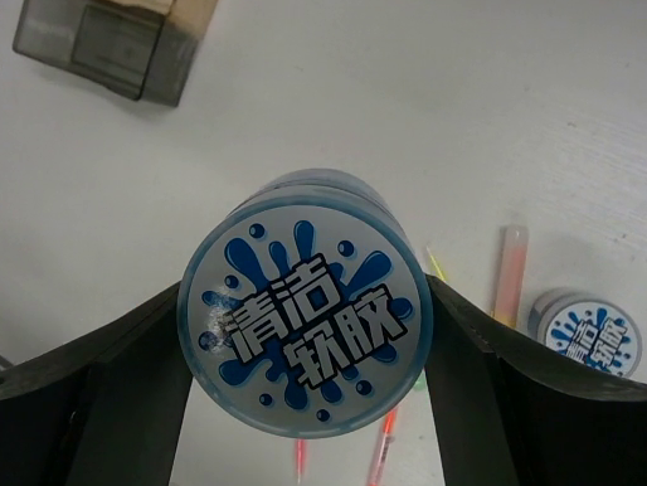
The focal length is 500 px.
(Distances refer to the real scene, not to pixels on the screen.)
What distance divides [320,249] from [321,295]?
11mm

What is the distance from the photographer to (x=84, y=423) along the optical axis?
0.08 meters

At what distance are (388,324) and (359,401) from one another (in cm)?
2.2

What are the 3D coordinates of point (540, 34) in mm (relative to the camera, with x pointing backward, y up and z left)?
(-409, 176, -183)

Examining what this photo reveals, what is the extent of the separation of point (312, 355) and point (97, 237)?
1.524 feet

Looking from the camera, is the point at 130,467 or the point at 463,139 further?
the point at 463,139

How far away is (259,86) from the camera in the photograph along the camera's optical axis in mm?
475

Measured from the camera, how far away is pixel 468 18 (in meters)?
0.42

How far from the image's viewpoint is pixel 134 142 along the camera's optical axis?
1.679ft

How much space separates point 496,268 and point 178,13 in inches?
14.09

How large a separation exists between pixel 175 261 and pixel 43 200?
0.18 metres

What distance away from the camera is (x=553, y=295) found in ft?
1.31

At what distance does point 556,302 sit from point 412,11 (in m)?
0.28

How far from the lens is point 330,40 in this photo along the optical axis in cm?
45.6

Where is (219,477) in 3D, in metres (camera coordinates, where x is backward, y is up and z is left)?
(-0.490, -0.228, 0.101)

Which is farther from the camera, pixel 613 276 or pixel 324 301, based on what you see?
pixel 613 276

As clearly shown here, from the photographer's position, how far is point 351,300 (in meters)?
0.12

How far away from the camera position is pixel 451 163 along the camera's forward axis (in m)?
0.43

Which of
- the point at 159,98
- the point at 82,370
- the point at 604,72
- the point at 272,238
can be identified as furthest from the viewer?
the point at 159,98

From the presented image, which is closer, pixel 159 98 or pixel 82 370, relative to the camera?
pixel 82 370

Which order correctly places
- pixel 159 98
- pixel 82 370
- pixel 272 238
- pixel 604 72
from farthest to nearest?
pixel 159 98
pixel 604 72
pixel 272 238
pixel 82 370

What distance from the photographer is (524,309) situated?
0.41 metres

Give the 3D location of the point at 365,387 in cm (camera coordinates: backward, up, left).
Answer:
(-12.7, -3.6, -1.1)
